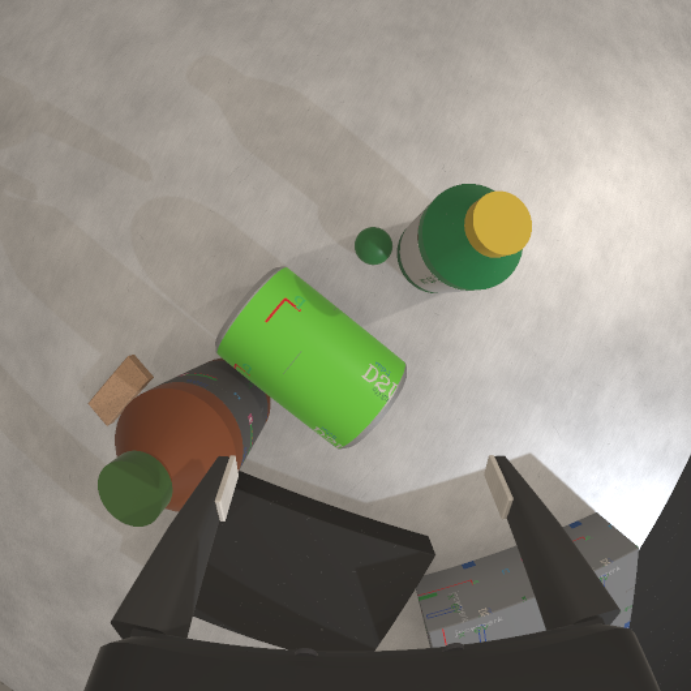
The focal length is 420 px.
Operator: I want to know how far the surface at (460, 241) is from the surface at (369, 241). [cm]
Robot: Roughly 10cm.
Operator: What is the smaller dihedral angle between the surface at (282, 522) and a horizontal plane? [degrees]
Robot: Roughly 0 degrees.
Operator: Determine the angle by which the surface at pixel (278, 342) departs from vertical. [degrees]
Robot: Roughly 90 degrees.
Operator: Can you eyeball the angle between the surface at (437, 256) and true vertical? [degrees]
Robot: Roughly 31 degrees.
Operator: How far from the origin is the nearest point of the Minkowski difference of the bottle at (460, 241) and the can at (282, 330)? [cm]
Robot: Roughly 5cm.
